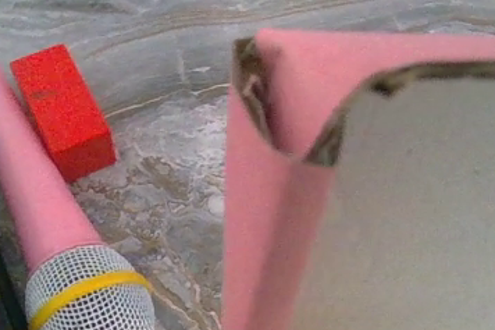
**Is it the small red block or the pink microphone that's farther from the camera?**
That would be the small red block.

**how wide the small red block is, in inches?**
That'd be about 1.2 in.

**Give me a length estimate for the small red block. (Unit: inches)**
2.6 in, roughly.

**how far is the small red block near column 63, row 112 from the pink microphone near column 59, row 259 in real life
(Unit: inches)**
The distance is about 3.3 in.

